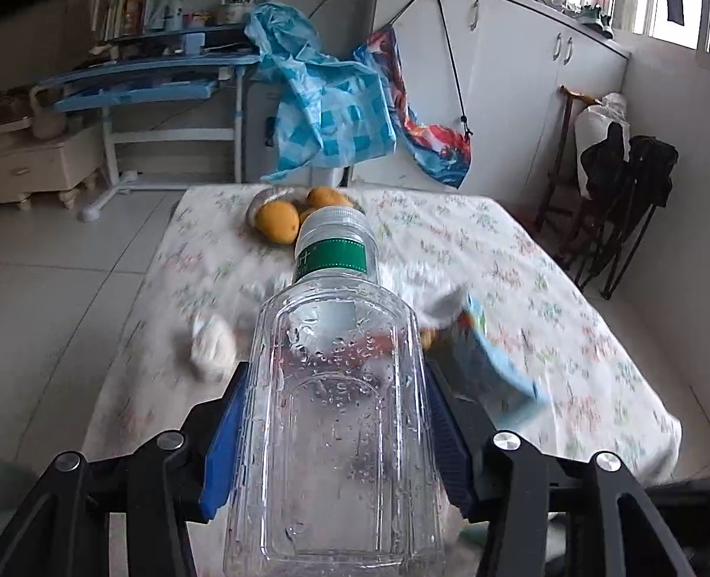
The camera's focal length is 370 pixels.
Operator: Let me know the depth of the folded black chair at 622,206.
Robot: 102.5 centimeters.
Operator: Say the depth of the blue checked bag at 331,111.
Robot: Looks like 111.6 centimeters.
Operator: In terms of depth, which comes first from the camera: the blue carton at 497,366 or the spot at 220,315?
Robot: Closer: the blue carton at 497,366
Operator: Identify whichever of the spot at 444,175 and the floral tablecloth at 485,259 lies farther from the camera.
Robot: the spot at 444,175
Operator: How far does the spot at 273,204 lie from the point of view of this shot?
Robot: 42.1 centimeters.
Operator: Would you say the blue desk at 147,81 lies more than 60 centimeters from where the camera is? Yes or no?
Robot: yes
